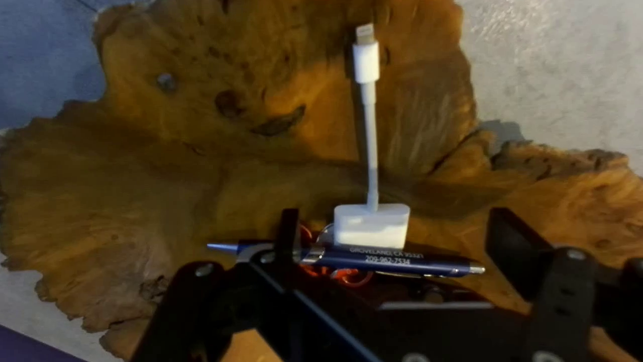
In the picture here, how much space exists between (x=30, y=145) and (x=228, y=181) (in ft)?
0.257

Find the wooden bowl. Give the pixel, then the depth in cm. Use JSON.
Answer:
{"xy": [151, 176], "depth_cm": 16.7}

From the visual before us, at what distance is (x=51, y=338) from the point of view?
0.848 ft

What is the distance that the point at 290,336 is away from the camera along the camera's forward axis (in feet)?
0.363

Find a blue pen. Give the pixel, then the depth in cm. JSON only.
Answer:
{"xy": [392, 261], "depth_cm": 18.8}

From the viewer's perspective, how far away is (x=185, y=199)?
0.576ft

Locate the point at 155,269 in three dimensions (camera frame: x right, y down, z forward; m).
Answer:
(-0.082, 0.042, 0.179)

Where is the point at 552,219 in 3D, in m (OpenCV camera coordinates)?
(0.103, 0.017, 0.167)

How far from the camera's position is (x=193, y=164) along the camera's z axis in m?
0.169

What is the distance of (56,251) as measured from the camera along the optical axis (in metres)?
0.170

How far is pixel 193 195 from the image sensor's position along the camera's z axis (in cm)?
17.6

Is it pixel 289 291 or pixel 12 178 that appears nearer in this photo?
pixel 289 291

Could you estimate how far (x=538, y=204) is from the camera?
6.33 inches

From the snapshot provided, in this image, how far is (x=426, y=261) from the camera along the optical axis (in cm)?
19.0

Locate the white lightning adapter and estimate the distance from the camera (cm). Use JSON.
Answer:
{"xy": [371, 223], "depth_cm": 18.5}

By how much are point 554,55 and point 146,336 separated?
199 millimetres

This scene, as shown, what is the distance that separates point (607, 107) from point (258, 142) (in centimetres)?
17.3

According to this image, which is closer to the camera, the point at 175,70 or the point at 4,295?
the point at 175,70

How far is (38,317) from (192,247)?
159 mm

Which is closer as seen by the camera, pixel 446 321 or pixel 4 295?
pixel 446 321
